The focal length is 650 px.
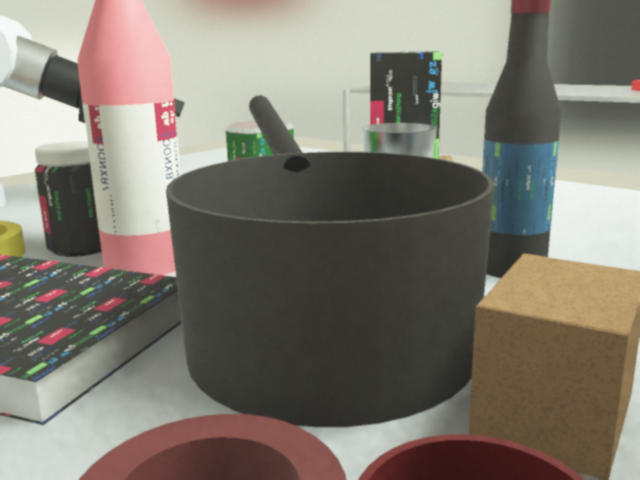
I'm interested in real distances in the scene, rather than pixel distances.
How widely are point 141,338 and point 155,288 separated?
47mm

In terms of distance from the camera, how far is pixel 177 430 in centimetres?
30.5

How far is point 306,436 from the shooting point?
0.979 ft

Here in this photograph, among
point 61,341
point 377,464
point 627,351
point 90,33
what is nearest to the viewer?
point 377,464

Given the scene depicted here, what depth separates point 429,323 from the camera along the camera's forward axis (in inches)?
13.47

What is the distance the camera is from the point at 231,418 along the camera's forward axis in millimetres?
314

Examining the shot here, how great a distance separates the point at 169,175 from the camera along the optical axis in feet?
1.838

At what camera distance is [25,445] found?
337mm

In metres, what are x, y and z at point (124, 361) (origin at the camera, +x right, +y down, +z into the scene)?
(-0.127, 0.079, 0.420)

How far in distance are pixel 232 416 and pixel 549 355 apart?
15.3 cm

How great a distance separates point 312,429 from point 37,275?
0.276 metres

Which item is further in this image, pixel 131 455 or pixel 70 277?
pixel 70 277

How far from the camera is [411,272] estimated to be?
0.326 m

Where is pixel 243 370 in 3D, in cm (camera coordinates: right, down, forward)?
(-4.1, 7.1, 35.0)

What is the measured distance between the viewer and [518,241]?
1.756ft

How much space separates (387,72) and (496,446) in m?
0.651

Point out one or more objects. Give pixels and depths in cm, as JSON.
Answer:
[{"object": "bottle", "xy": [522, 142], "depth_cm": 51.1}, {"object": "box", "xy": [557, 359], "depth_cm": 29.7}]

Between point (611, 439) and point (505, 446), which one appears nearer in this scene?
point (505, 446)
